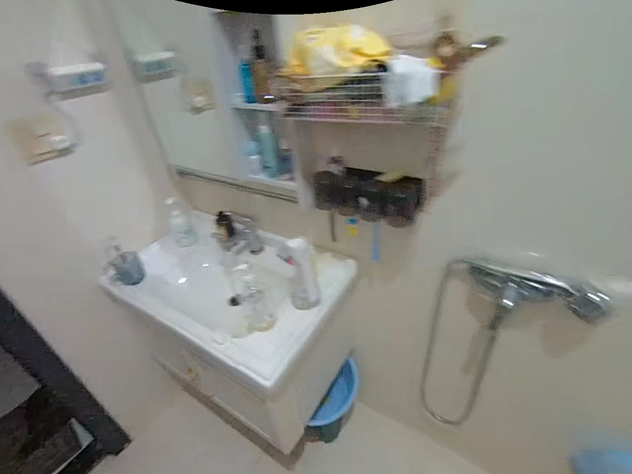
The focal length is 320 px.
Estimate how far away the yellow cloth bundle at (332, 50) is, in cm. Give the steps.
Opposite edges: (288, 57), (393, 49)
True size ≈ 20.2 cm
Size in pixels = √((393 − 288)² + (57 − 49)²) = 105 px
Distance from the camera = focal length × true size ÷ size in pixels = 320 × 20.2 ÷ 105 = 61.6 cm
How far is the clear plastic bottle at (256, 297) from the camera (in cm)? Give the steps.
Opposite edges: (231, 269), (274, 325)
True size ≈ 19.0 cm
Size in pixels = √((274 − 231)² + (325 − 269)²) = 71 px
Distance from the camera = focal length × true size ÷ size in pixels = 320 × 19.0 ÷ 71 = 85.6 cm
